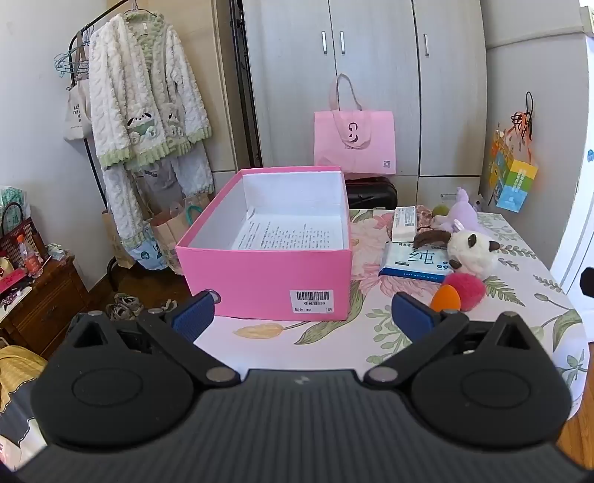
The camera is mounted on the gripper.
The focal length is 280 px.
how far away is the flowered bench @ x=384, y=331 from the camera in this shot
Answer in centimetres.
31.3 cm.
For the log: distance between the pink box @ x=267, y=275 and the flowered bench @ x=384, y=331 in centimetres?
15.7 cm.
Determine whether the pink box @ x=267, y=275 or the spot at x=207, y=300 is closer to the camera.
The spot at x=207, y=300.
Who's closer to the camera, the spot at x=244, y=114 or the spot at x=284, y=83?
The spot at x=284, y=83.
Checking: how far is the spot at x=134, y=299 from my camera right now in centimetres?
125.3 cm.
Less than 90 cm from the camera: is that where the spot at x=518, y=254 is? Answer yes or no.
Yes.
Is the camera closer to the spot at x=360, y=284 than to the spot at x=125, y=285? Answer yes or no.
Yes.
